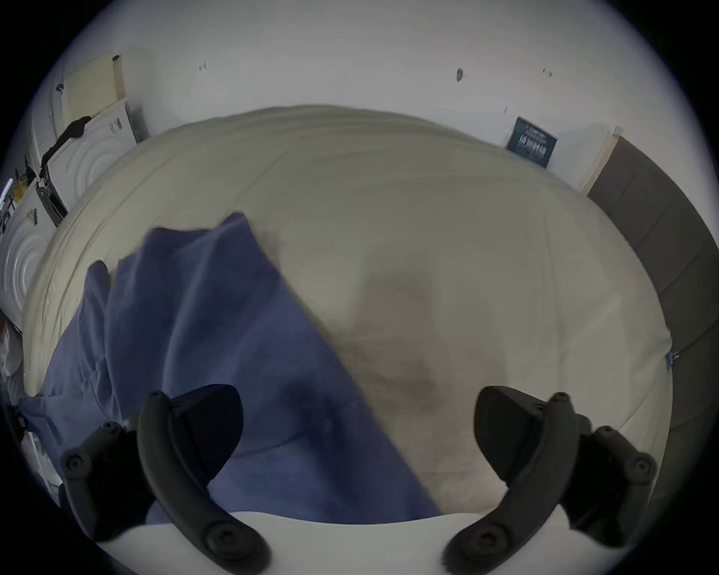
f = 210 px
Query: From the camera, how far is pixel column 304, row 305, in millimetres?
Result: 130 millimetres
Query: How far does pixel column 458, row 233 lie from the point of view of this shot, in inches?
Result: 6.9 inches
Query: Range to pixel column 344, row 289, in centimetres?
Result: 13.8 centimetres
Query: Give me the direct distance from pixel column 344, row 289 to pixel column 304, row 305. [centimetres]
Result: 2.8 centimetres
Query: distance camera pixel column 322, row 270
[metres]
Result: 0.145 metres
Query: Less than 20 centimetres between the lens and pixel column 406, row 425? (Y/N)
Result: Y
